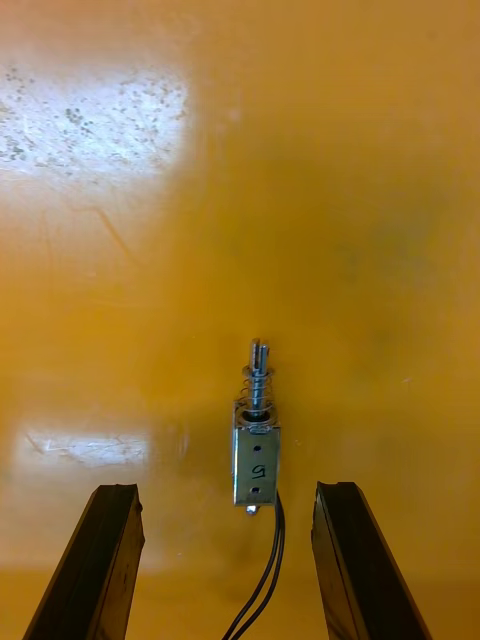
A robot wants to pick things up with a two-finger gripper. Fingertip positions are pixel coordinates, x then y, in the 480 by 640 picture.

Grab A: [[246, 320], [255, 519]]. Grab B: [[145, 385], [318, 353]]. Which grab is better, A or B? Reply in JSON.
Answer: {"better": "A", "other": "slips"}

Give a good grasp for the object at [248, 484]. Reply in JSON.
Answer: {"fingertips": [[198, 421], [308, 419]]}

